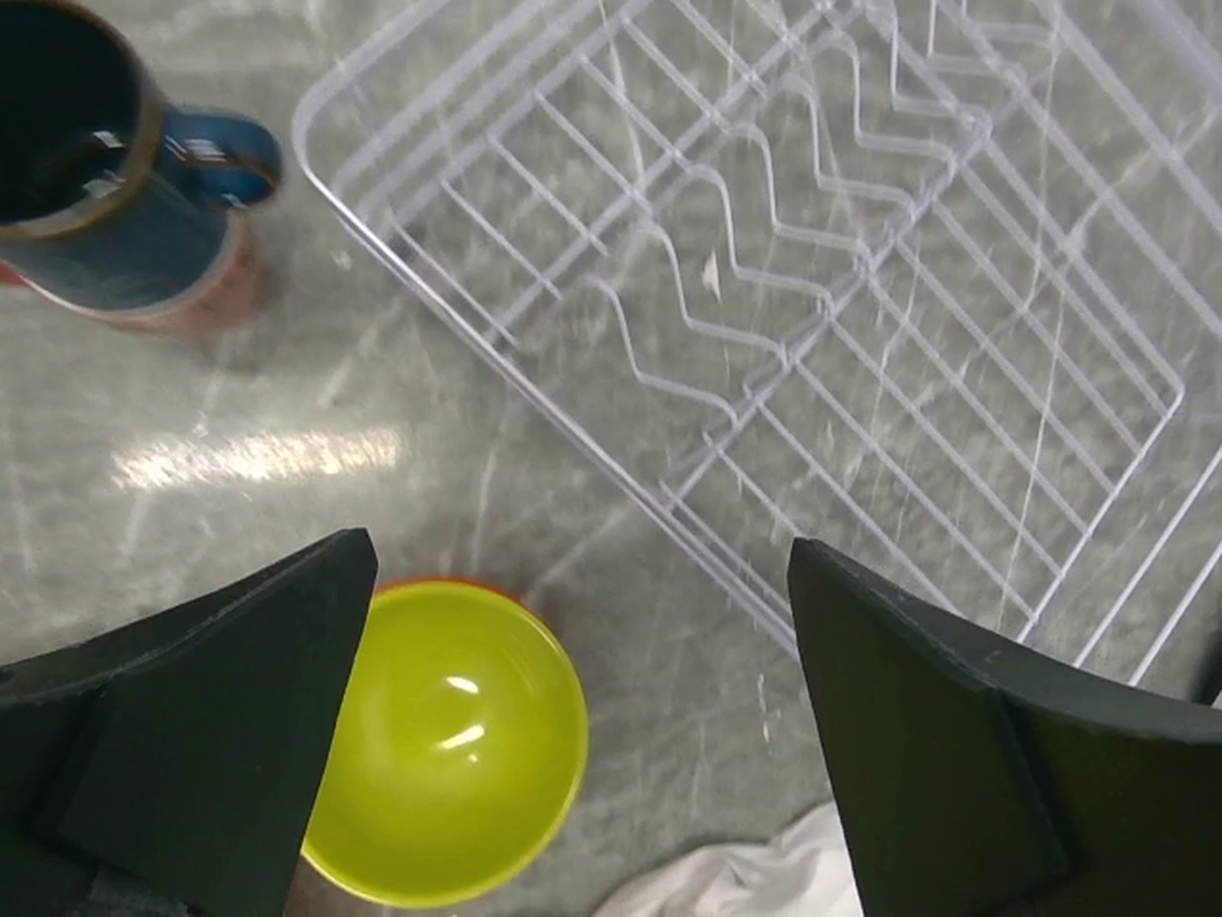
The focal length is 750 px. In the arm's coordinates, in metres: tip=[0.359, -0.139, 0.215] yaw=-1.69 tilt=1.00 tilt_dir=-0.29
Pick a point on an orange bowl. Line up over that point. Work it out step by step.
Orange bowl: at (461, 593)
Going straight down, the gripper lands at: (484, 542)
Offset right in the image ≈ -0.014 m
Offset up in the image ≈ -0.018 m
Image right, in the arm's axes = (cos(yaw), sin(yaw)) = (cos(-1.69), sin(-1.69)) = (-0.119, -0.993)
Image up, in the arm's axes = (-sin(yaw), cos(yaw)) = (0.993, -0.119)
Move = offset right × image right + offset up × image up = -0.014 × (-0.119, -0.993) + (-0.018) × (0.993, -0.119) = (-0.016, 0.016) m
Goal = tip + move = (0.359, -0.139) + (-0.016, 0.016) = (0.343, -0.123) m
Length of the move = √((-0.016)² + 0.016²) = 0.023 m
Lined up before moving (within 0.02 m)? 0.023 ≥ 0.02, so no
